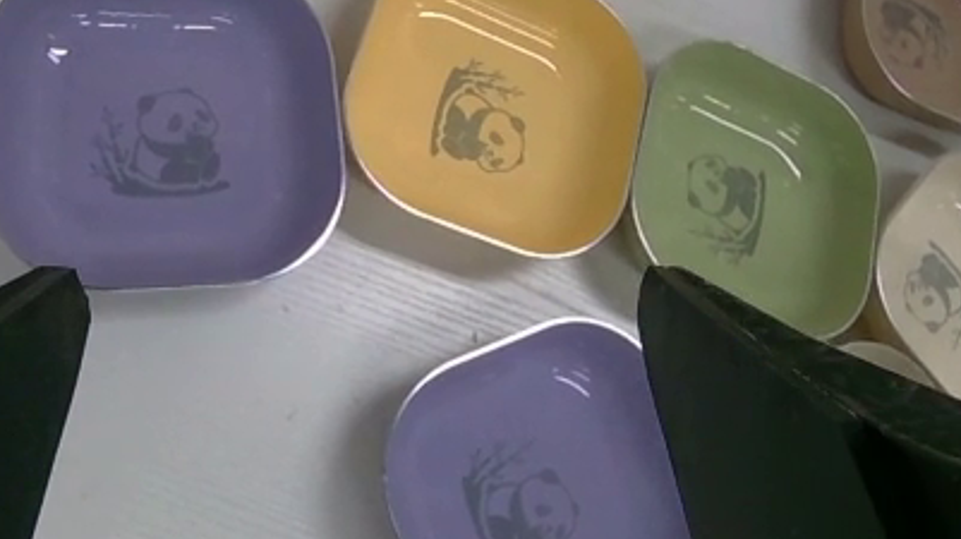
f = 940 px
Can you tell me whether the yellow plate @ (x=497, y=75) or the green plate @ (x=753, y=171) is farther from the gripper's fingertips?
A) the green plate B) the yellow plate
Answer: A)
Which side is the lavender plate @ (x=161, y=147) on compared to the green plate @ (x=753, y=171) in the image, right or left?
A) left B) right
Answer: A)
